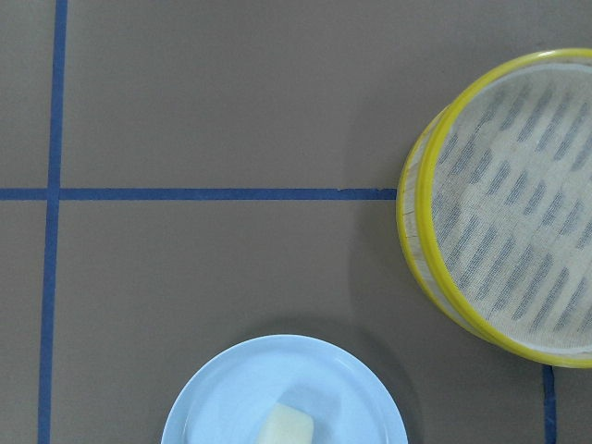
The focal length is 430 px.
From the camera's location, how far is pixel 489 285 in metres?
0.321

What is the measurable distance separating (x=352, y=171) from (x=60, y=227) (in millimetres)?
243

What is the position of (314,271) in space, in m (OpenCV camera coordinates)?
(0.015, 0.039, 0.347)

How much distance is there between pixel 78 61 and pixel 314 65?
0.199m

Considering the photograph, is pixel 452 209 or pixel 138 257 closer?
pixel 452 209

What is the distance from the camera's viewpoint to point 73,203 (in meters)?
0.352

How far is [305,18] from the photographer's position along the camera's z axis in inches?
14.25

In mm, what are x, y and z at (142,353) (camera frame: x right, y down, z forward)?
(-123, 104, 344)

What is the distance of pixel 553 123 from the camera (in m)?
0.330

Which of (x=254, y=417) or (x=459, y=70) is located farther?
(x=459, y=70)

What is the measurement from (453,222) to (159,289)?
0.775 ft

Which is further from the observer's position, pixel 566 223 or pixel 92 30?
pixel 92 30

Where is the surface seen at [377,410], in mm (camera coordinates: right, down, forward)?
(63, 143, 328)

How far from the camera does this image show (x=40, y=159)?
0.354 meters

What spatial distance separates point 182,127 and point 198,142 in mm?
19

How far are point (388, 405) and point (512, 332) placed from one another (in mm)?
106

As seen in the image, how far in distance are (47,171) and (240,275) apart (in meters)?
0.181

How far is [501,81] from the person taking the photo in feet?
1.035

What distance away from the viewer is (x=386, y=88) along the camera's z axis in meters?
0.357

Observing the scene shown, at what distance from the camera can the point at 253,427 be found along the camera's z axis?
33.6 centimetres

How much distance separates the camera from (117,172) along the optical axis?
353 mm
